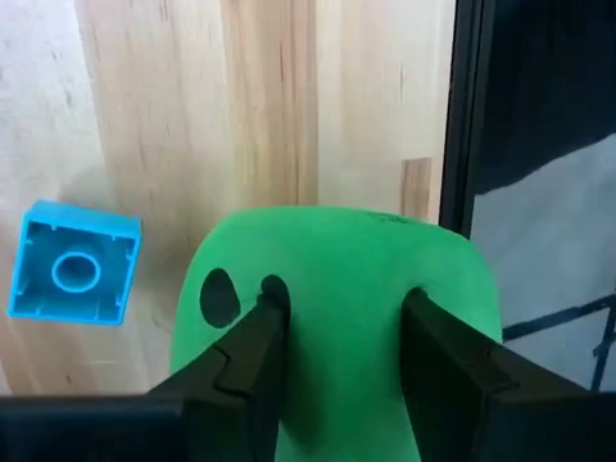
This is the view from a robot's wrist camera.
Query: farther from camera: the green die near x=336, y=276 than the light blue brick near x=76, y=263?
(A) Yes
(B) No
Result: B
Query: does the spot at x=157, y=289 sit closer to the lens than the spot at x=31, y=189 does
(A) Yes
(B) No
Result: B
Query: checking depth order, the spot at x=185, y=253 or the spot at x=40, y=302 nearer the camera?
(A) the spot at x=185, y=253
(B) the spot at x=40, y=302
Result: B
Query: camera to the spot at x=139, y=195 distance pls
(A) 314 millimeters
(B) 213 millimeters
(C) 144 millimeters
Result: C
Query: Is the spot at x=231, y=40 or the spot at x=578, y=280 the nearer one?
(A) the spot at x=578, y=280
(B) the spot at x=231, y=40
Result: B
Query: Please estimate how far the green die near x=336, y=276 lies from the light blue brick near x=76, y=263.
(A) 166 millimeters
(B) 117 millimeters
(C) 82 millimeters
(D) 58 millimeters
Result: C
